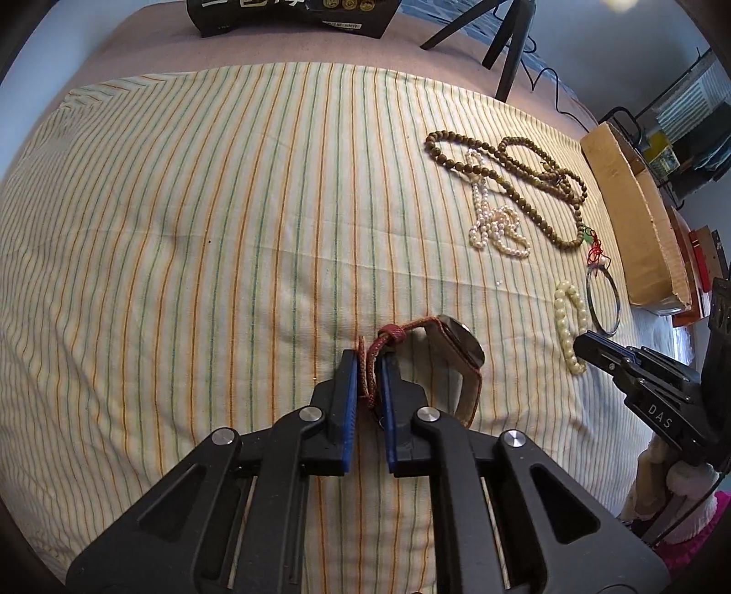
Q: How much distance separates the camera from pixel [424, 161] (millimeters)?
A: About 173 millimeters from the camera.
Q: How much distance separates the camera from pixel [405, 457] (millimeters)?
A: About 61 millimeters from the camera.
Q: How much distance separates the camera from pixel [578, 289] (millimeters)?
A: About 185 millimeters from the camera.
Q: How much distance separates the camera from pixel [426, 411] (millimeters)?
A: About 75 millimeters from the camera.
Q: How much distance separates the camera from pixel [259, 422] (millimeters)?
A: About 106 millimeters from the camera.
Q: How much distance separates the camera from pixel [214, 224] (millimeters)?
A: About 124 millimeters from the camera.
